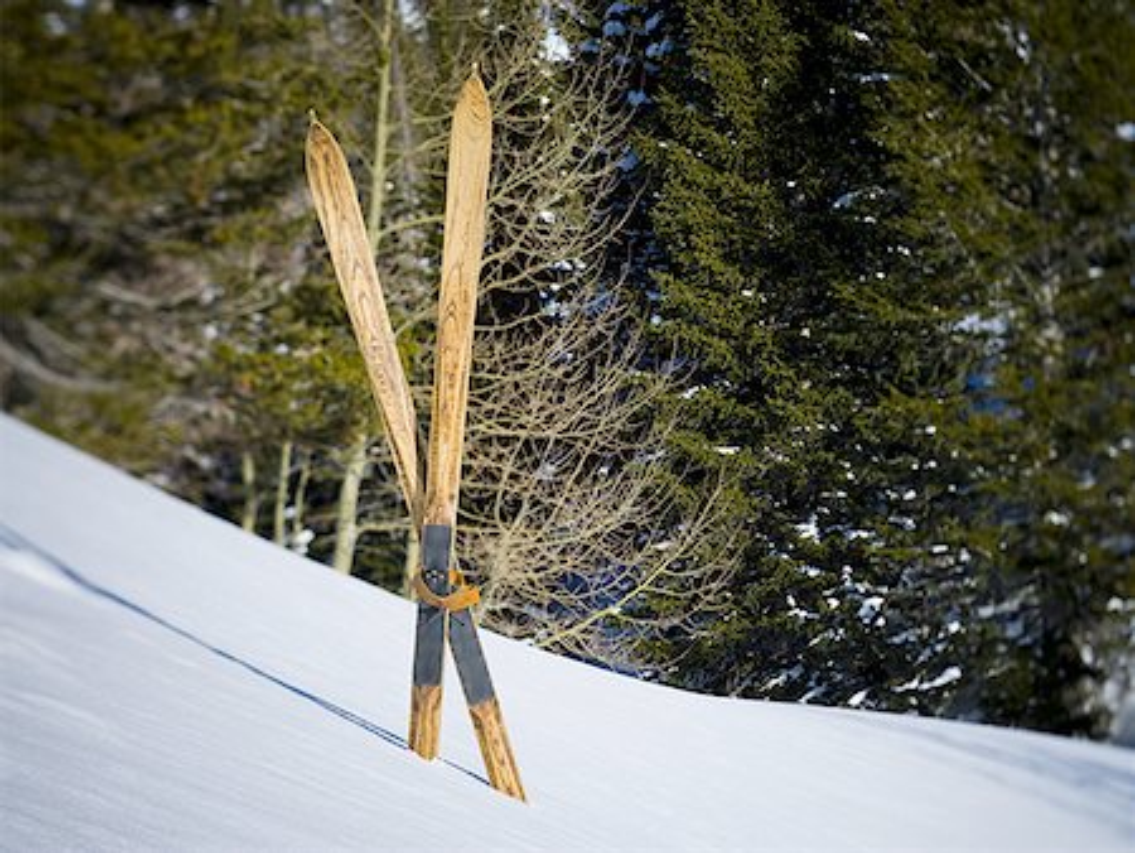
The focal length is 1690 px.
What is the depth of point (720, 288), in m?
3.558
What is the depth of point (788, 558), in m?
3.458
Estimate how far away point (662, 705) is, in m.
3.608
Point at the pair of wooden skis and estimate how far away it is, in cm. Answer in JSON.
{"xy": [445, 412], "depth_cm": 374.6}
